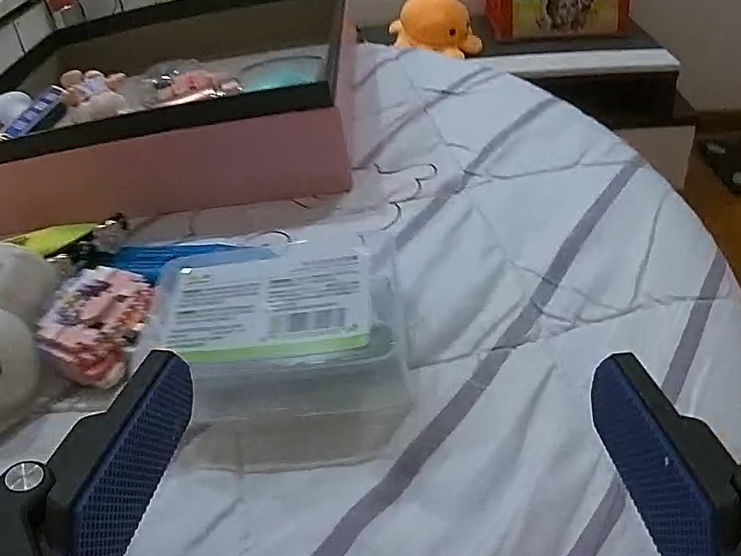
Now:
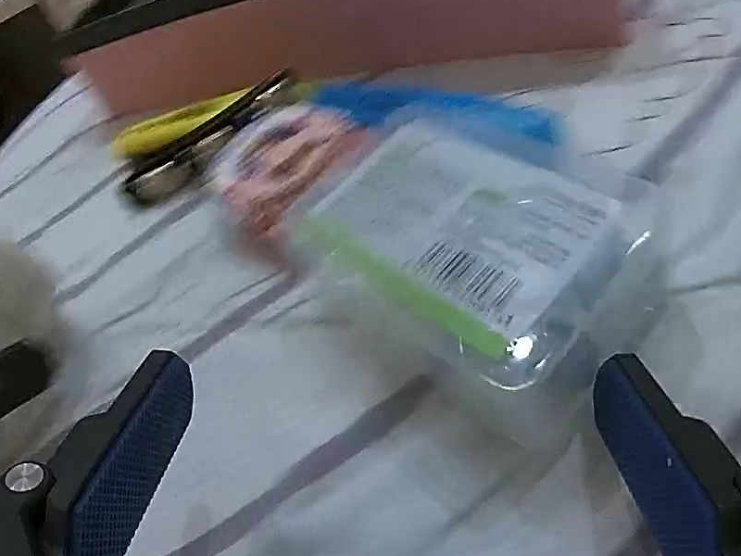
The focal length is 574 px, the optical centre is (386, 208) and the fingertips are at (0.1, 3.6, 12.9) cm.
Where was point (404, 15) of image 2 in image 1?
[176, 171]
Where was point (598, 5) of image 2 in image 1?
[331, 159]
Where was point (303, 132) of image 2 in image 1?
[107, 292]
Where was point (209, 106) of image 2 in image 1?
[25, 240]
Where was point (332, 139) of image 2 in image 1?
[129, 297]
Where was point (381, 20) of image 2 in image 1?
[158, 175]
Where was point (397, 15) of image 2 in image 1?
[171, 171]
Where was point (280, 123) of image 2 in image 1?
[90, 282]
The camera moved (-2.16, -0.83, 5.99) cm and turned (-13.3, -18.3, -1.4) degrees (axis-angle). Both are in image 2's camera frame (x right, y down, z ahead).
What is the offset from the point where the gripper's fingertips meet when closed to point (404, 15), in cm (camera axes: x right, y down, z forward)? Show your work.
Match in image 1: (176, 171)
Lens distortion: too large to triangulate
Estimated depth ≈ 21.6 cm
Right of the camera ≈ 0.7 cm
Down from the camera ≈ -7.6 cm
From the fingertips = (right, down, depth) - fingertips = (0.7, -7.6, 21.6) - (0.1, 3.6, 12.9) = (0.6, -11.2, 8.7) cm
Between the fingers? no
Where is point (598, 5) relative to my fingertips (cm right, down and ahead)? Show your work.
Match in image 1: (331, 159)
Lens distortion: too large to triangulate
Estimated depth ≈ 19.3 cm
Right of the camera ≈ 7.9 cm
Down from the camera ≈ -7.5 cm
From the fingertips = (right, down, depth) - fingertips = (7.9, -7.5, 19.3) - (0.1, 3.6, 12.9) = (7.8, -11.1, 6.4) cm
Between the fingers? no
